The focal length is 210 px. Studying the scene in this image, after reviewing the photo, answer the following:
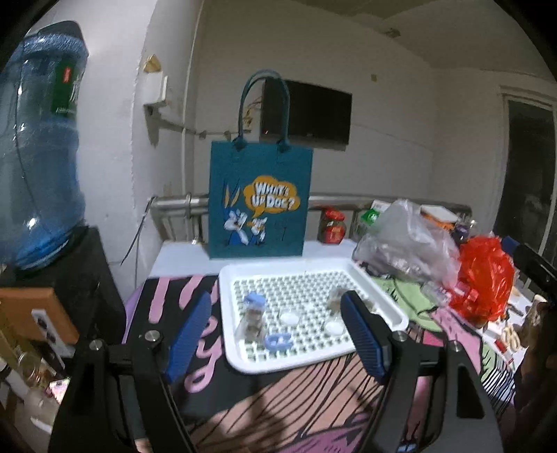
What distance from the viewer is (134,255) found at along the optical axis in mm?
452

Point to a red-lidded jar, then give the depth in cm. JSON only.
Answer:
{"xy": [332, 226], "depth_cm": 64.8}

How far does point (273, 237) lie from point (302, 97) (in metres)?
1.371

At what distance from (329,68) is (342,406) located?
208.3cm

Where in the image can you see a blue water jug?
(38,146)

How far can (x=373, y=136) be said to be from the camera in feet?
5.668

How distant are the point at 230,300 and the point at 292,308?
0.380ft

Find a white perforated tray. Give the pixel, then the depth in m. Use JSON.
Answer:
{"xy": [382, 300], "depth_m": 0.382}

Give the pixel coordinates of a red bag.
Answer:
(483, 279)

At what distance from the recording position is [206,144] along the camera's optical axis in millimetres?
1450

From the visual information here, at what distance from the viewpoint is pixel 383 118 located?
1.676 m

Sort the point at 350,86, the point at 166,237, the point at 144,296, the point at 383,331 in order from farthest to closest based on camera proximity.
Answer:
the point at 350,86 > the point at 166,237 > the point at 144,296 > the point at 383,331

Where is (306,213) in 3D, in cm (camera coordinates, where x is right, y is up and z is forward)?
(8.1, 6.0, 56.7)

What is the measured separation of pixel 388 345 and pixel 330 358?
272 millimetres

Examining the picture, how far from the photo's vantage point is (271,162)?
50.7cm

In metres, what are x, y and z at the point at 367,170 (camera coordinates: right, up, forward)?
(0.880, 0.623, 1.865)

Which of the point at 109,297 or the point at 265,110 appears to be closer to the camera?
the point at 109,297

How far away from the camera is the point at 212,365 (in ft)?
0.856

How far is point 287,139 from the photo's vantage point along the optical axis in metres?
0.480

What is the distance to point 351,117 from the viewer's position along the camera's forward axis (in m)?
1.616

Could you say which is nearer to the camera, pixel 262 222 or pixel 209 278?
pixel 209 278
